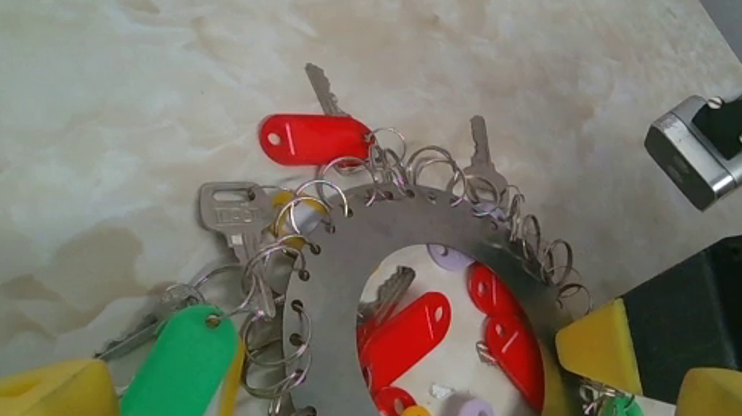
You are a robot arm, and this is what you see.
Query: Would a move to the left bring the gripper in line with the green-tagged key at column 173, row 392?
Result: Yes.
Query: How far is the green-tagged key at column 173, row 392 beyond where the jaws currently end, along the gripper axis? (in mm) A rough figure will do. Leave out the unit.
Result: 55
Query: From the wrist camera, does the red-tagged key at column 315, row 136 show up left or right of the gripper?
Result: left
Query: Moving forward 80 mm along where it's aimed, does the hand stay short of the red-tagged key at column 315, row 136?
Result: Yes.
